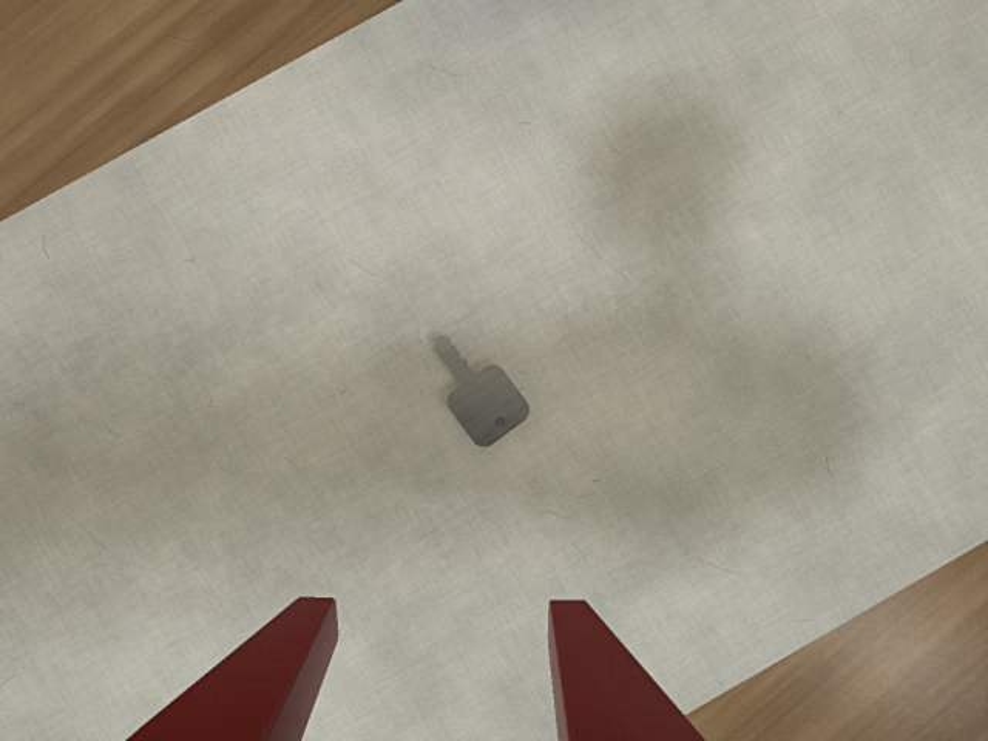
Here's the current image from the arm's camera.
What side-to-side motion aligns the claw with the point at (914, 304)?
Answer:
6.5in right
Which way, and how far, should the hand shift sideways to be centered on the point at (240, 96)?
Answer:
3.4in left
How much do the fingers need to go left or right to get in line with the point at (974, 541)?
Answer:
7.4in right
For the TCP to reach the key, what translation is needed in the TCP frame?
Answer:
0.1in right, then 0.3in up, then 4.3in forward
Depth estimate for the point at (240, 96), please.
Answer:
around 8.1in
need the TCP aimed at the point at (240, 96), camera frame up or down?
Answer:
up
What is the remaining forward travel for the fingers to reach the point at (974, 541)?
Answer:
around 4.0in
